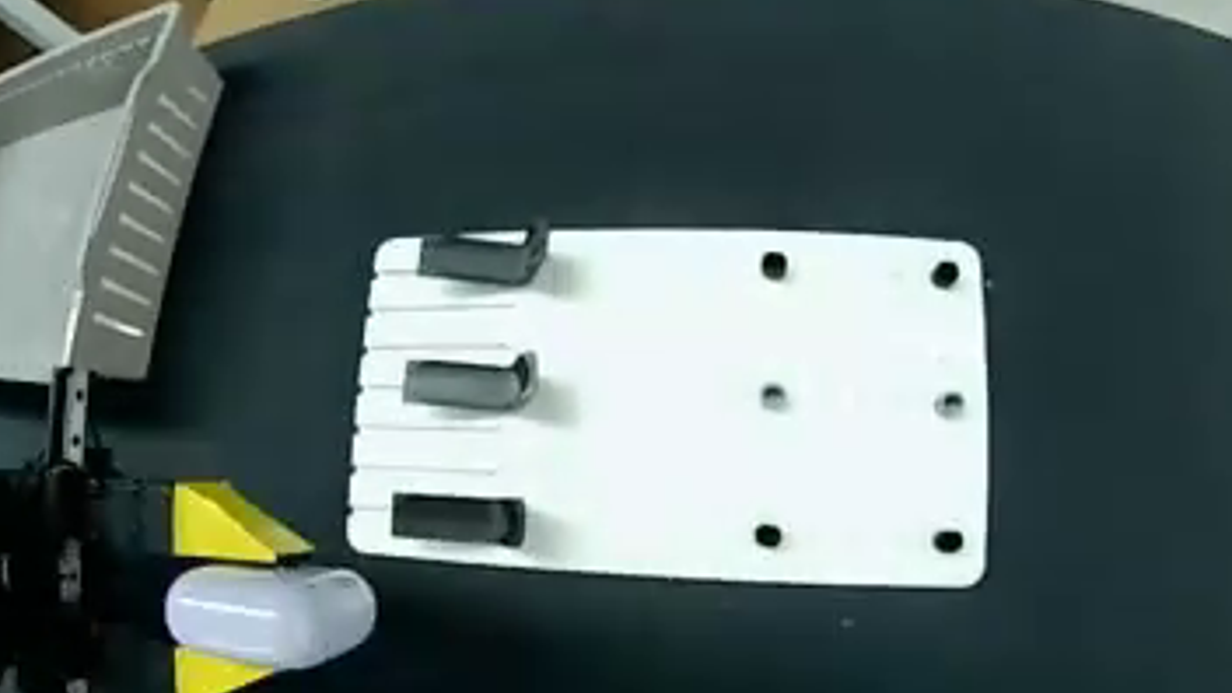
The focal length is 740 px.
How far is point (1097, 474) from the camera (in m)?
0.300
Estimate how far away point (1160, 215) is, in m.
0.304
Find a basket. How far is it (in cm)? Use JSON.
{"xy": [19, 211], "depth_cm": 44.1}
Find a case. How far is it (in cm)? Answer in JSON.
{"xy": [278, 610], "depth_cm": 15.9}
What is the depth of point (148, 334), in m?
0.388
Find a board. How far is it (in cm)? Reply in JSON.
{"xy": [698, 460], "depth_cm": 32.4}
